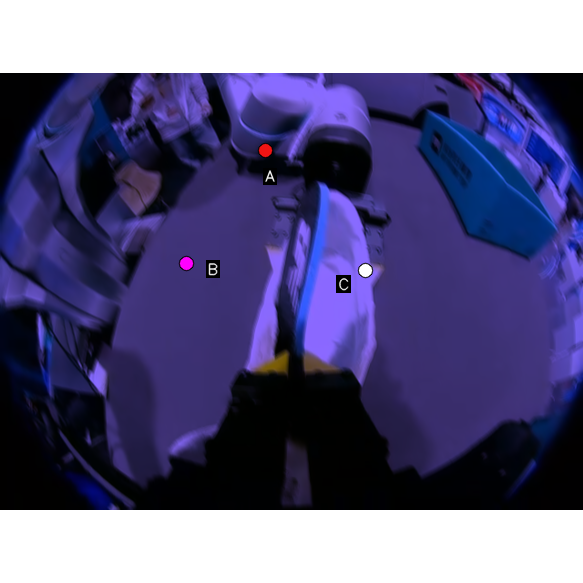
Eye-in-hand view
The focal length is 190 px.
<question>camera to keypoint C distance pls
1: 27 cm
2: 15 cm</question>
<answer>2: 15 cm</answer>
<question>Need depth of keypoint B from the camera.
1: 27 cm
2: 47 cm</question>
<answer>1: 27 cm</answer>
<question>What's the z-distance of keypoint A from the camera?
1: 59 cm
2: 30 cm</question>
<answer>2: 30 cm</answer>
